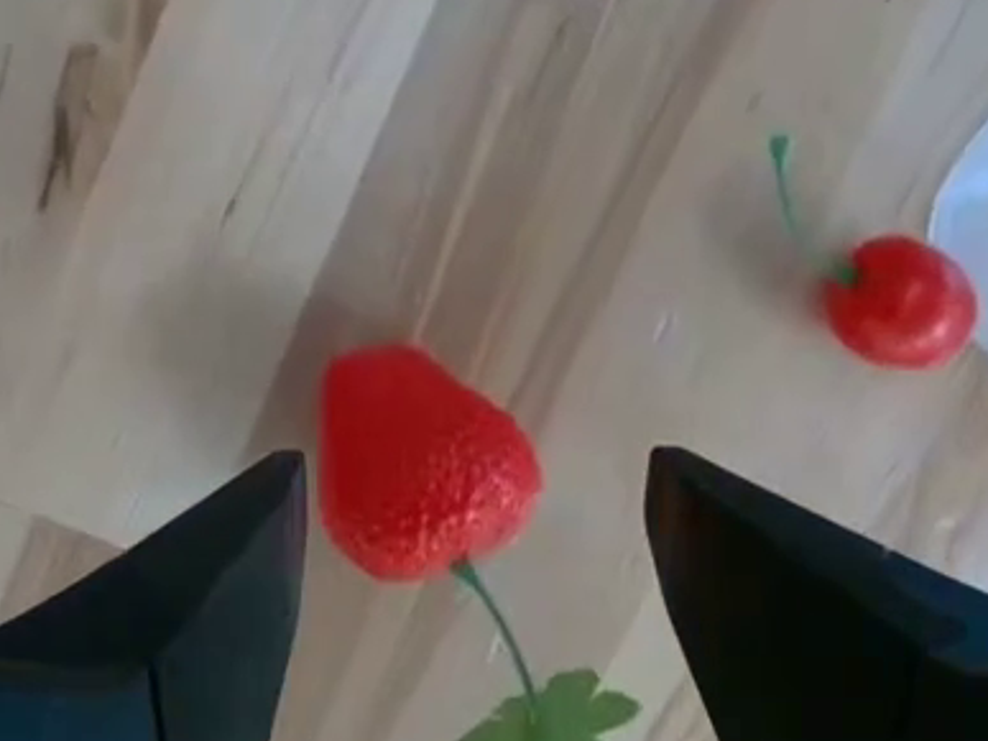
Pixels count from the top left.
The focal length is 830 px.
Is the cherry at [899, 300] small enough across to fit a 0.01 meters opening? Nope
From the cherry at [899, 300], how far is the red strawberry at [427, 466]? 0.095 meters
Looking at this photo, what's the depth of the cherry at [899, 300]? 0.154 meters
